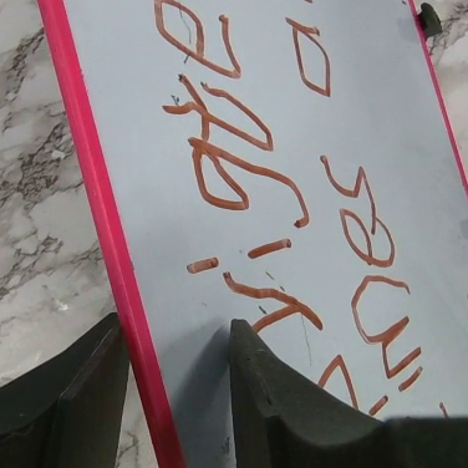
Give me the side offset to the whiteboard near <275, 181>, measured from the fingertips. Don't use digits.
Right: four centimetres
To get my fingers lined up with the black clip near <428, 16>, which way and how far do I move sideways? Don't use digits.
Right: sixteen centimetres
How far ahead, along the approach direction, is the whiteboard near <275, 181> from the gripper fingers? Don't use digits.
Six centimetres
